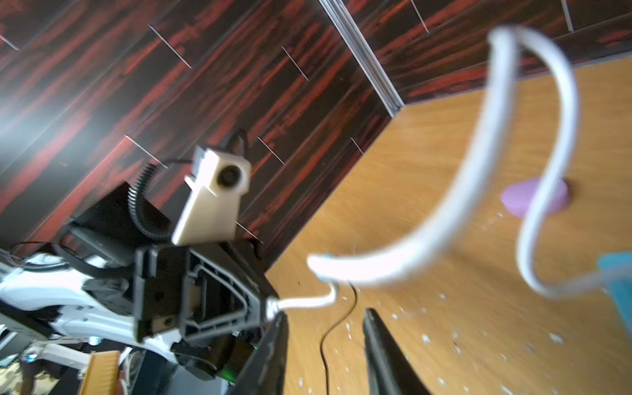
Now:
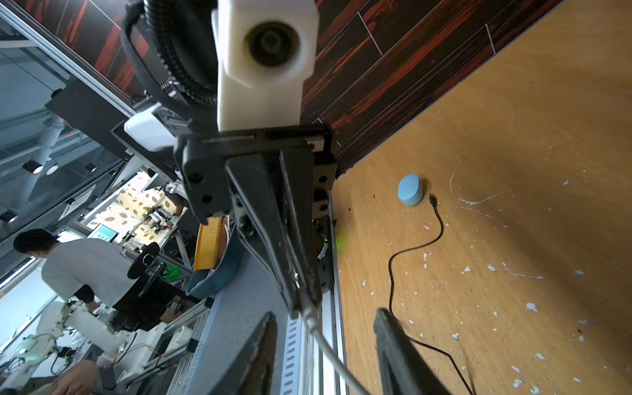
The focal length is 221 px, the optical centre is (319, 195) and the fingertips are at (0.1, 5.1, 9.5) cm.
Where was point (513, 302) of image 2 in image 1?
[414, 340]
